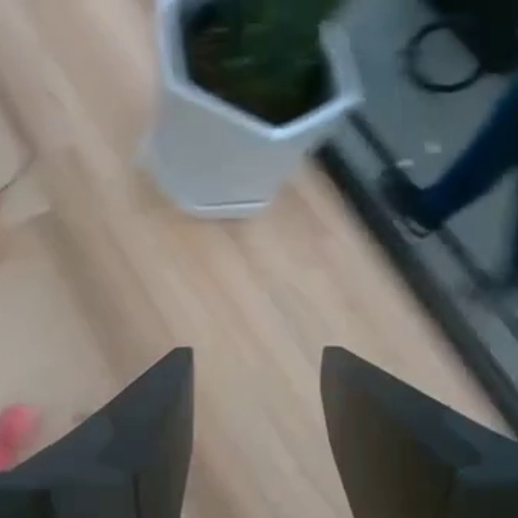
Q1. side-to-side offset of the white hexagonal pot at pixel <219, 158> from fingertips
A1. left 1.0 cm

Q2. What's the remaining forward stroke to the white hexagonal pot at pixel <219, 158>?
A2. 25.5 cm

